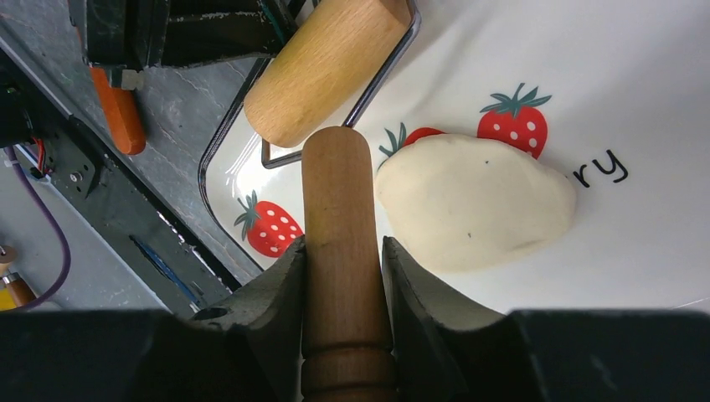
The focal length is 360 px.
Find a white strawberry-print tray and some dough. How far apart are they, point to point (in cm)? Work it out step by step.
White strawberry-print tray: pixel (568, 79), depth ≈ 15.8 cm
Dough: pixel (479, 205), depth ≈ 20.0 cm
Offset in the image plane ≈ 6.1 cm
Depth offset = 20.0 - 15.8 = 4.2 cm
Total distance = sqrt(offset in the image plane^2 + depth offset^2) = sqrt(6.1^2 + 4.2^2) = 7.4 cm
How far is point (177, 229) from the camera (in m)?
0.345
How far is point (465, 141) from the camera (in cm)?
18.6
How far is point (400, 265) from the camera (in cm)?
10.9
